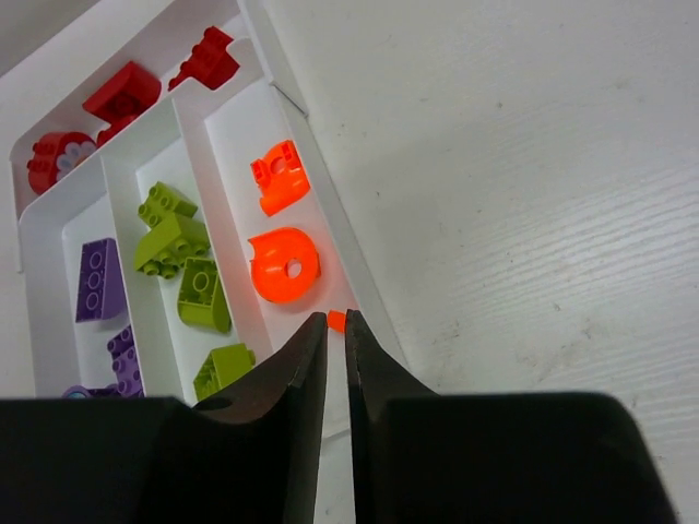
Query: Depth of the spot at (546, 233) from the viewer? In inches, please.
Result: From the lens, the spot at (546, 233) is about 8.8 inches away.
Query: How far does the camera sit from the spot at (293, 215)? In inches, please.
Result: The spot at (293, 215) appears at a camera distance of 11.4 inches.
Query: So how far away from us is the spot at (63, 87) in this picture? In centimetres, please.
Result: The spot at (63, 87) appears at a camera distance of 45.6 centimetres.
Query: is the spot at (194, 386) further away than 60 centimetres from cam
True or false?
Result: false
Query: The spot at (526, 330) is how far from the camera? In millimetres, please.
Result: Looking through the camera, the spot at (526, 330) is about 219 millimetres away.
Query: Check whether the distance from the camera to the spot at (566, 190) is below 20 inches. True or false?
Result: true
